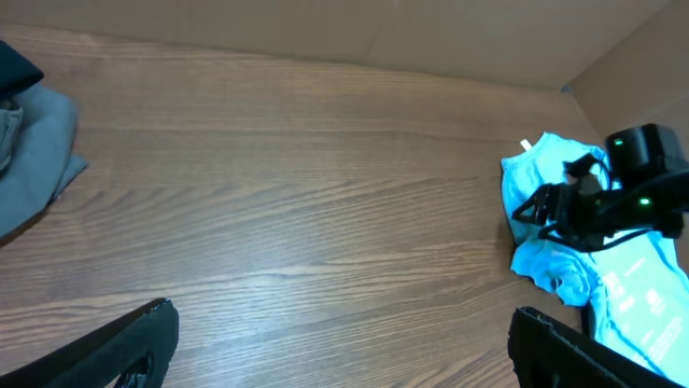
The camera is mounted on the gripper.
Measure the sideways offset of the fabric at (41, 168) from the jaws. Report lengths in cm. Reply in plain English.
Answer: The side-to-side move that centers the gripper on the fabric at (41, 168) is 32.0 centimetres to the left.
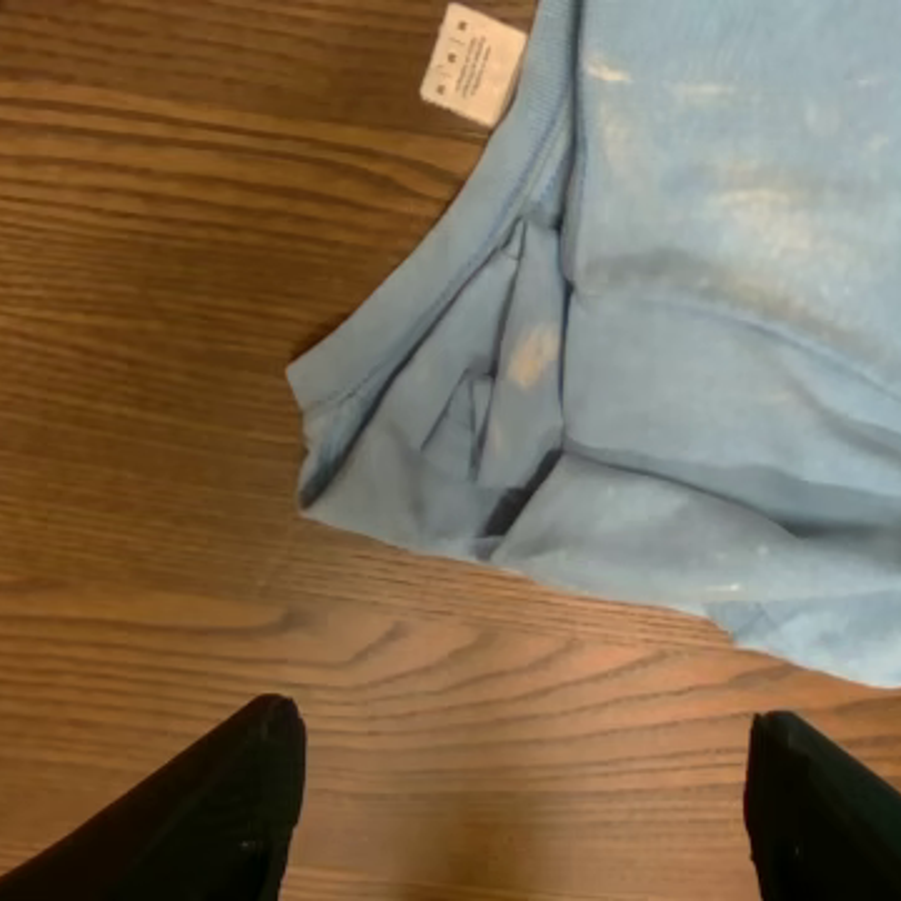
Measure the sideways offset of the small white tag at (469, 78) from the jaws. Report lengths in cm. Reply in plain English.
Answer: The side-to-side move that centers the gripper on the small white tag at (469, 78) is 1.7 centimetres to the left.
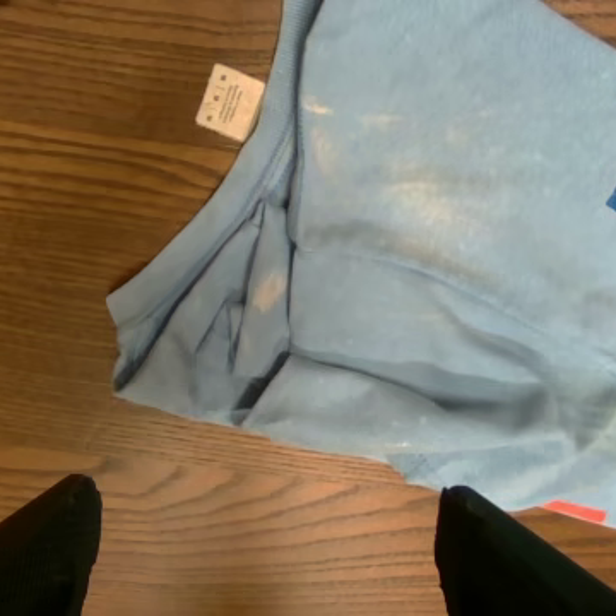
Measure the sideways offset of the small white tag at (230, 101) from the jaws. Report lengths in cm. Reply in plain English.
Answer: The side-to-side move that centers the gripper on the small white tag at (230, 101) is 1.8 centimetres to the left.
